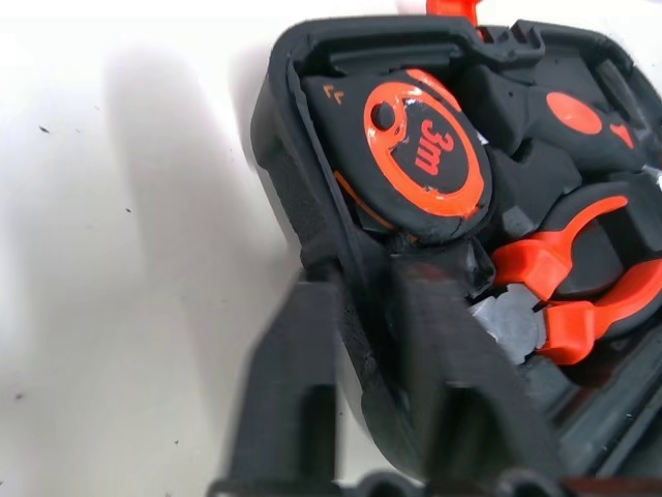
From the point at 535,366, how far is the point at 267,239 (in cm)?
8.4

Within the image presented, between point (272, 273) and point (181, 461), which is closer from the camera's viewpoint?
point (181, 461)

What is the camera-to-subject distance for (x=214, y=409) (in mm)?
94

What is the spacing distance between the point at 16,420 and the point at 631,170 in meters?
0.215

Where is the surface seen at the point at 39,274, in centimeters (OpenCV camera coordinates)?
(-6.4, 0.5, 8.8)

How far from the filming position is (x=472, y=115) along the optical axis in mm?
146

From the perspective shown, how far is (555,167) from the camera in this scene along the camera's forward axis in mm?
149

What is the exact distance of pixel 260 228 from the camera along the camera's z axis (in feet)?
0.378

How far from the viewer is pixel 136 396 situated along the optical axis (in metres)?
0.089

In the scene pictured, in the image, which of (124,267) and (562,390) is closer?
(124,267)

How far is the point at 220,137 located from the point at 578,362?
13.0 centimetres

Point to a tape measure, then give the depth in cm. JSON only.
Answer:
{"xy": [423, 155], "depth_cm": 11.4}

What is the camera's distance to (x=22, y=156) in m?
0.092

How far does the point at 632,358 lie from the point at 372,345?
9.2 centimetres

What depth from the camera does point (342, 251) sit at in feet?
0.314

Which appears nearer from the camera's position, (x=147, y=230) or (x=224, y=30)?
(x=147, y=230)

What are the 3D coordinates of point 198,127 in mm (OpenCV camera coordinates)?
(-38, -35, 116)

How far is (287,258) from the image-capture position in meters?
0.116
